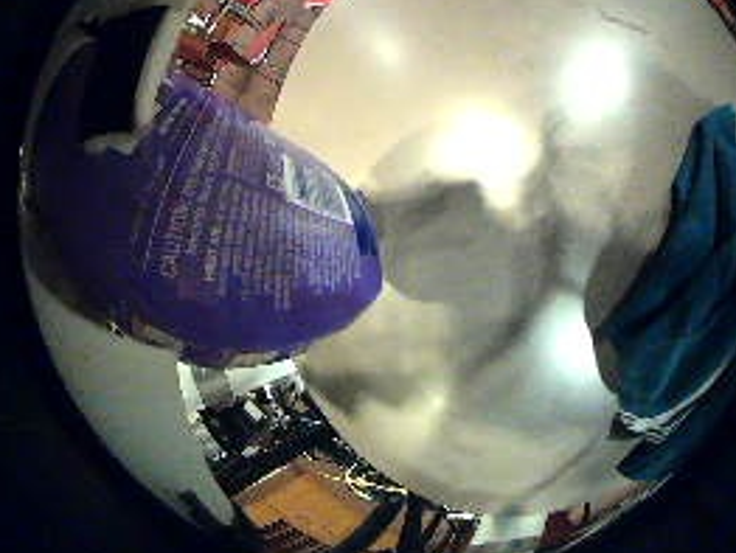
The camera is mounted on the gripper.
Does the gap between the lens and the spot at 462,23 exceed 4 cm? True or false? true
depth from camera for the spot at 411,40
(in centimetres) 9.2 cm
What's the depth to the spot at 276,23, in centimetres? 67.0 cm
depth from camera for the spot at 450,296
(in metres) 0.123 m
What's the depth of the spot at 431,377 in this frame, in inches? 5.6 in
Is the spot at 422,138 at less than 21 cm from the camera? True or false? true
